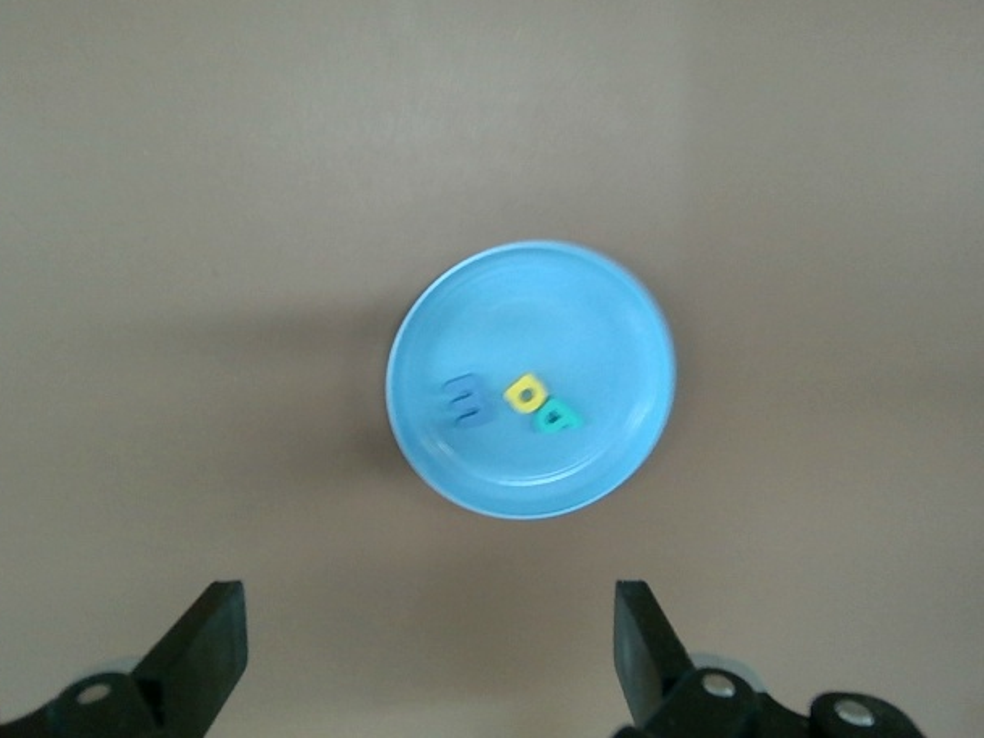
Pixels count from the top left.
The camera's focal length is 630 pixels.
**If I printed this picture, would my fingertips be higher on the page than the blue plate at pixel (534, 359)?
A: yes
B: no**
B

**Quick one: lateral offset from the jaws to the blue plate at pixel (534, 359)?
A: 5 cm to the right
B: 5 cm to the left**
A

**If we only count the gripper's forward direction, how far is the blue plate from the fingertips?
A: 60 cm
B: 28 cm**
B

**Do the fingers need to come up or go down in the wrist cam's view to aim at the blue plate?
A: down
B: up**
B

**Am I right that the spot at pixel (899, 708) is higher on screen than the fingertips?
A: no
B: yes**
A

